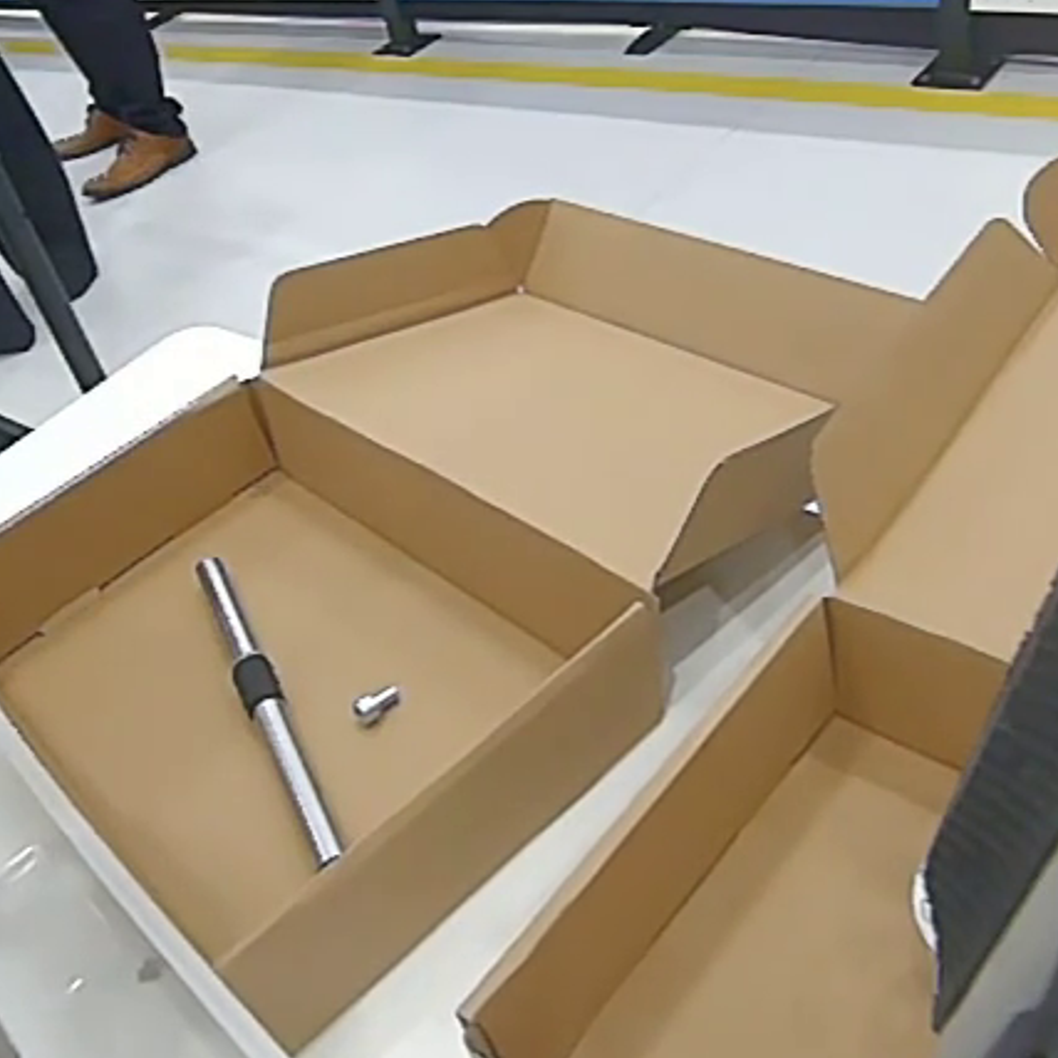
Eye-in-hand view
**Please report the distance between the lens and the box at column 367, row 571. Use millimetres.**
603 millimetres

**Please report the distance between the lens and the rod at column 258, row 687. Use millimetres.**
543 millimetres

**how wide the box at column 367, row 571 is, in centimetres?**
21.7 centimetres

